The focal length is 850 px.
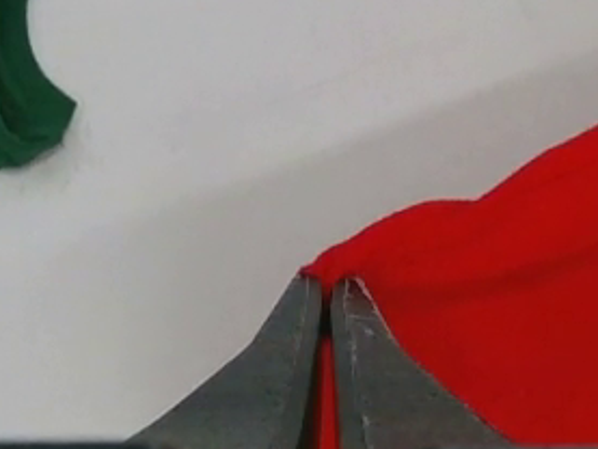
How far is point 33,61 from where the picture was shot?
59.0 centimetres

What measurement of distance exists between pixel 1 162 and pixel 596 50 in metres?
0.395

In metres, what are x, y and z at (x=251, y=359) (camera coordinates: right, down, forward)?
(-0.006, 0.016, 0.103)

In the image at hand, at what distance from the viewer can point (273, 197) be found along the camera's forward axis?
53.5cm

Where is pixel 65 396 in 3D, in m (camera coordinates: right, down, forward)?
(-0.137, 0.101, 0.509)

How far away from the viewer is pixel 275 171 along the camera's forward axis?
54.1 centimetres

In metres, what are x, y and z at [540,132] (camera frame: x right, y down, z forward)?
(0.153, -0.058, 0.530)

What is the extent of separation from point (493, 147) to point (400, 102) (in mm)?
67

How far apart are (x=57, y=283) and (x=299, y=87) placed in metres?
0.199

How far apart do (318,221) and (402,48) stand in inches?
5.24

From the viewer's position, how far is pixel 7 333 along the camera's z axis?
52.7 centimetres

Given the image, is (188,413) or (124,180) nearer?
(188,413)

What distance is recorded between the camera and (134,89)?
57.4 centimetres

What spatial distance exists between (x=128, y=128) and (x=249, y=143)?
0.272ft

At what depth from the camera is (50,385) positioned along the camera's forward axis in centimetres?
51.2

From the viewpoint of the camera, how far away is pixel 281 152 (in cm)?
54.5

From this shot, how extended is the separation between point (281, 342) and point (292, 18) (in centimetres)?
49.4

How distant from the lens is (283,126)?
552 millimetres

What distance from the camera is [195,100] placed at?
566 mm
